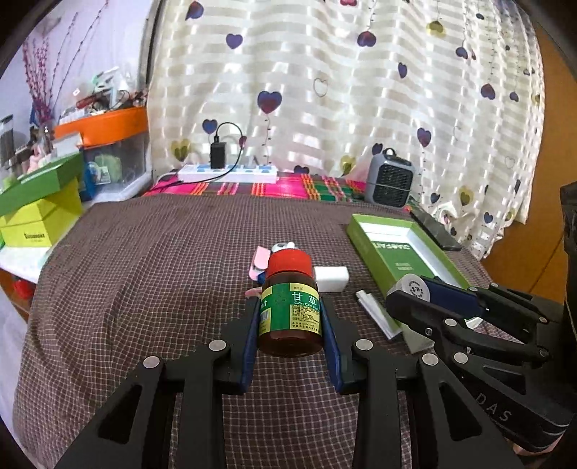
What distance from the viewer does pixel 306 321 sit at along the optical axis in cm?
9.0

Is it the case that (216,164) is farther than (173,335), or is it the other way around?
(216,164)

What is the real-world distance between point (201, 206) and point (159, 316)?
24.7 cm

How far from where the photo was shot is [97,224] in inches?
12.03

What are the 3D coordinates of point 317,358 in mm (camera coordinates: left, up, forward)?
(-28, -106, 189)

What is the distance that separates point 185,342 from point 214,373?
0.147 metres

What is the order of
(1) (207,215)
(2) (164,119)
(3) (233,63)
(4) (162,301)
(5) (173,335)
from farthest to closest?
(2) (164,119), (3) (233,63), (1) (207,215), (4) (162,301), (5) (173,335)

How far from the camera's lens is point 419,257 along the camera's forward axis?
347 millimetres

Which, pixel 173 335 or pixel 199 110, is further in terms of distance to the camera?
pixel 199 110

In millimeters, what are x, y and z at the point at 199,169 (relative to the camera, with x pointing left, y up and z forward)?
(223, 191, 505)

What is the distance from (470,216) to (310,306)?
34.60 inches

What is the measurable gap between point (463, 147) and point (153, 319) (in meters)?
0.907

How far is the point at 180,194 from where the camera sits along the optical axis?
44.1 centimetres

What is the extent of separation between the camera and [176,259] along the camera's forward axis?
27.1 cm

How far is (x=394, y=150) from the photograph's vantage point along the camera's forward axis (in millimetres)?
578

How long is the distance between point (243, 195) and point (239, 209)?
6.0 cm

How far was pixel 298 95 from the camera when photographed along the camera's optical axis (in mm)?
468

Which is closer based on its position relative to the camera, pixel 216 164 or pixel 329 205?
pixel 329 205

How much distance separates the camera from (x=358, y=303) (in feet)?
0.825

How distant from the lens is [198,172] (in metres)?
0.490

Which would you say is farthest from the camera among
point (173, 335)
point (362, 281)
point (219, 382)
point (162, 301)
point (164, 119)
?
point (164, 119)

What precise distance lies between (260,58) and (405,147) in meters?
0.494

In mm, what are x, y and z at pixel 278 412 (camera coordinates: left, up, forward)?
(8, -133, 140)
